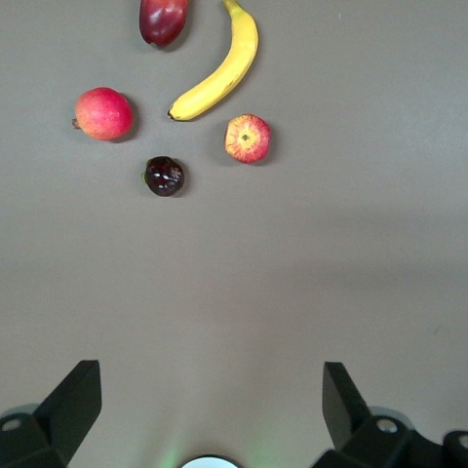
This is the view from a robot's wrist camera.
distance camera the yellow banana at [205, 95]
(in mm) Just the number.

548

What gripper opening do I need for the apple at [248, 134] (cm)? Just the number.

6.3

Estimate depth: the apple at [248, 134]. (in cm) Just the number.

52.9

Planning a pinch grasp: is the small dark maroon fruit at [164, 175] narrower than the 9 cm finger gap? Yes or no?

Yes

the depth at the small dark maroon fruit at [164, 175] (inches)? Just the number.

22.1

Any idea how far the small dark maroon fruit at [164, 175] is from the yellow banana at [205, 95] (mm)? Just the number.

132

